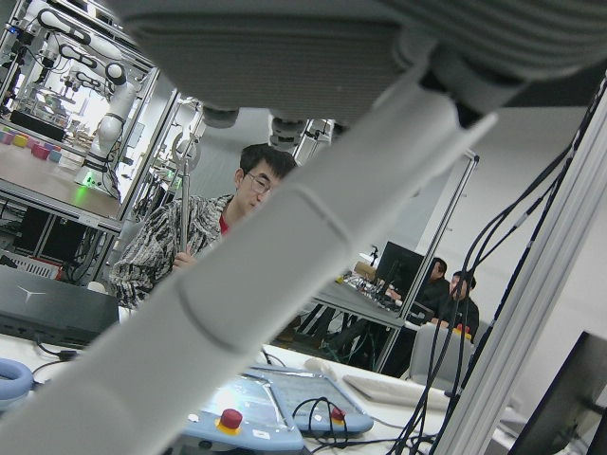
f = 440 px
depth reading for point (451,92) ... 71 mm.
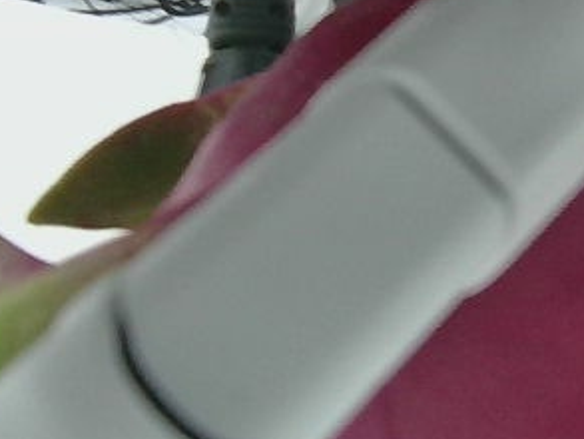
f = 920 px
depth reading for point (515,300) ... 75 mm.
